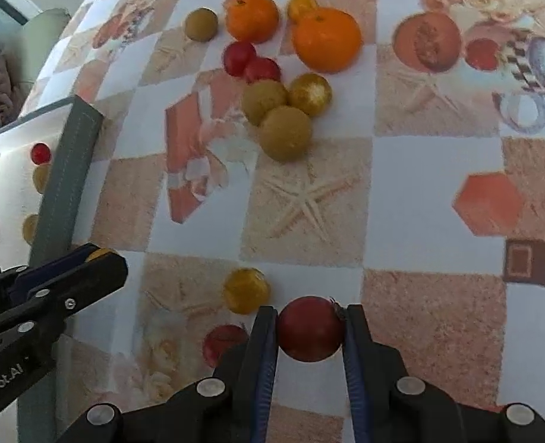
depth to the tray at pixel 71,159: 247 millimetres
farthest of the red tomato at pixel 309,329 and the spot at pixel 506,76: the spot at pixel 506,76
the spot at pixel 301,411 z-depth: 146 millimetres
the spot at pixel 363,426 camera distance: 68 millimetres
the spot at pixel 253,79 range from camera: 200 millimetres
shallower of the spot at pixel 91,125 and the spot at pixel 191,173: the spot at pixel 191,173
